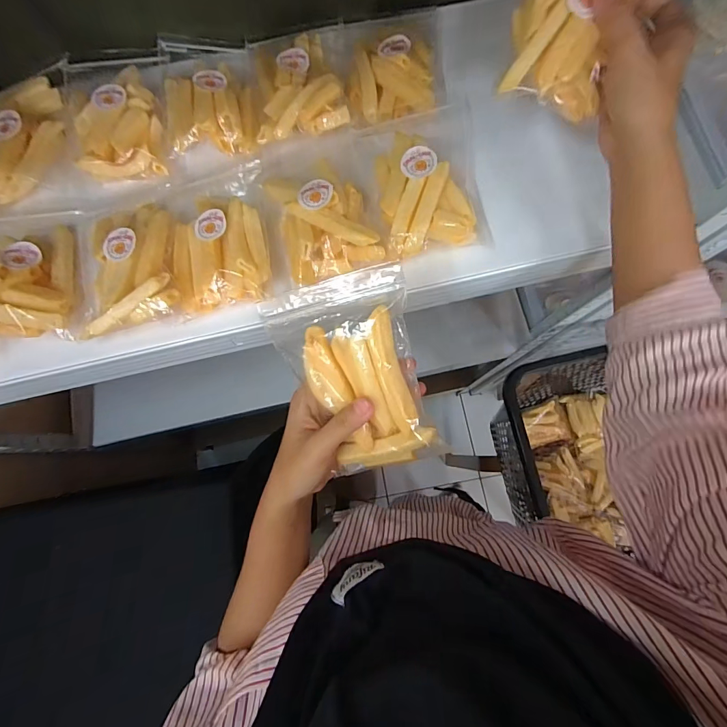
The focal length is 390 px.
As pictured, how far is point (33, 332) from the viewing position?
1.018 feet

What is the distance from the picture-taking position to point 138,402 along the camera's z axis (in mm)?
851

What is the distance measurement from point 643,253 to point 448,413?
1.044 meters

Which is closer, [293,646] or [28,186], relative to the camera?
[293,646]

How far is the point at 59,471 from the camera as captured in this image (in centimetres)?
71.4

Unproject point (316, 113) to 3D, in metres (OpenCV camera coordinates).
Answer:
(-0.042, -0.219, 0.340)

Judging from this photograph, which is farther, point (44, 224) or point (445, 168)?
point (44, 224)

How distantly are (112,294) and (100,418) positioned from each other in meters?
0.586

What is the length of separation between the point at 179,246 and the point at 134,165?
0.095 meters

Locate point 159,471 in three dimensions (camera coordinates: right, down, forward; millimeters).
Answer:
(-511, 270, 973)

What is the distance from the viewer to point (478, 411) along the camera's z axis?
1290 mm

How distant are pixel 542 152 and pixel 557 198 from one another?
4.7 centimetres

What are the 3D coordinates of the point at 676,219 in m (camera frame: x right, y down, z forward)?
(0.211, -0.097, 0.262)

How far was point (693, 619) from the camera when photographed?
19.5 cm

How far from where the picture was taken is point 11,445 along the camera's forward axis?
618mm

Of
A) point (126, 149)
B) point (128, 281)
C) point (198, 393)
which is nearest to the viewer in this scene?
point (128, 281)

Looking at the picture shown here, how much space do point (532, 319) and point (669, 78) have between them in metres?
0.546

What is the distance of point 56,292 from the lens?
12.67 inches

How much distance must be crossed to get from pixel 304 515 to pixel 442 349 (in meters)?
0.528

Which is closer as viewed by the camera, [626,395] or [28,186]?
[626,395]

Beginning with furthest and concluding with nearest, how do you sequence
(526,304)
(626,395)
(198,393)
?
(198,393) > (526,304) > (626,395)

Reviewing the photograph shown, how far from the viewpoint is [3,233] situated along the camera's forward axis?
345 millimetres

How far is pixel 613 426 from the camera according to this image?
28.6 cm
